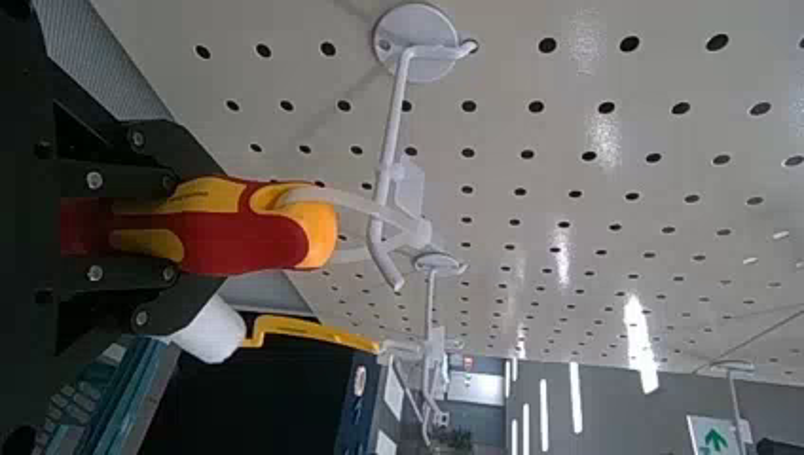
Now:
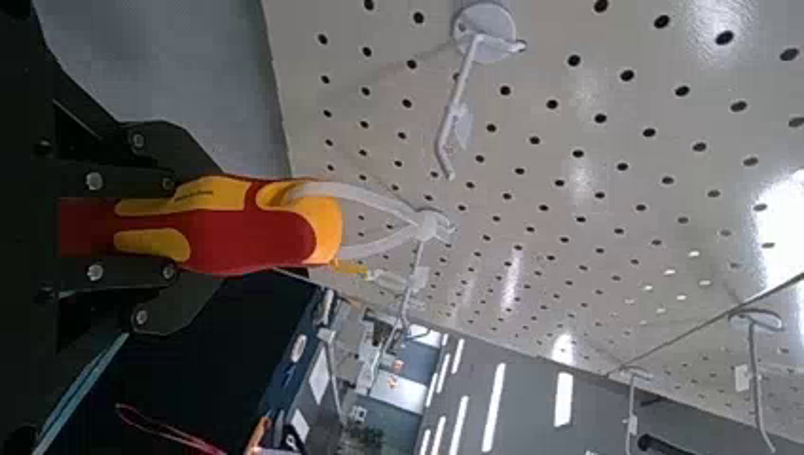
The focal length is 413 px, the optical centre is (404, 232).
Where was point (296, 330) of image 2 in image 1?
[353, 365]
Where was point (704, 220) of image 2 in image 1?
[786, 196]
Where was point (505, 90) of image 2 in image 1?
[468, 105]
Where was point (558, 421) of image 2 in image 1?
[647, 388]
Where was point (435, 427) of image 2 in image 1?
[520, 417]
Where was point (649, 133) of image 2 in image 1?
[681, 109]
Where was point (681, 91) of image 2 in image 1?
[715, 44]
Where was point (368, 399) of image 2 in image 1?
[447, 402]
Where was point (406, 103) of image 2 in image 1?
[356, 150]
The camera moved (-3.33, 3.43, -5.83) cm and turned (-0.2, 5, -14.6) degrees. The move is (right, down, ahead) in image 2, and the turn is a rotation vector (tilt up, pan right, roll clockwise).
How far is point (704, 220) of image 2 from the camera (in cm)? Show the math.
Match in image 1: (786, 196)
Lens distortion: small
With the camera's turn undone = (786, 196) rotated by (0.2, -5, 14.6) degrees = (721, 283)
Disparity in y = 283 - 220 = 63 px
Pixels from centre = 283 - 232 = 51 px
Depth = (focal length * move down - pixels from centre * move ahead) / disparity = (413 * 3.43 - 51 * (-5.83)) / 63 = (1416.59 - (-297.33)) / 63 = 1713.92 / 63 = 27.2 cm
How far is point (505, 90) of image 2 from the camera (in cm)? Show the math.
Match in image 1: (468, 105)
Lens distortion: small
With the camera's turn undone = (468, 105) rotated by (0.2, -5, 14.6) degrees = (462, 121)
Disparity in x = 462 - 505 = -43 px
Pixels from centre = 462 - 404 = 58 px
Depth = (focal length * move right - pixels from centre * move ahead) / disparity = (413 * (-3.33) - 58 * (-5.83)) / (-43) = (-1375.29 - (-338.14)) / (-43) = -1037.15 / (-43) = 24.1 cm
